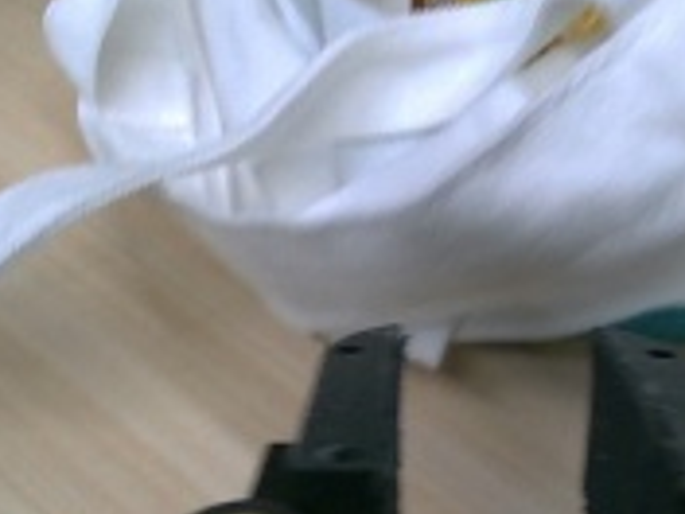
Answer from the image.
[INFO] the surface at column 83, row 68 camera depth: 20.3 cm.
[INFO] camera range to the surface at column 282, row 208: 17.6 cm.
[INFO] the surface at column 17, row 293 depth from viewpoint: 20.0 cm.
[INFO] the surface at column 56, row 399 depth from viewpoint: 18.3 cm.
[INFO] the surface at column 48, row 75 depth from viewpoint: 23.8 cm.
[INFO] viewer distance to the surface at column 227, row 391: 17.8 cm.
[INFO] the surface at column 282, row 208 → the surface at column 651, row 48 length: 8.0 cm.
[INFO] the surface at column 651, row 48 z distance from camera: 12.6 cm.
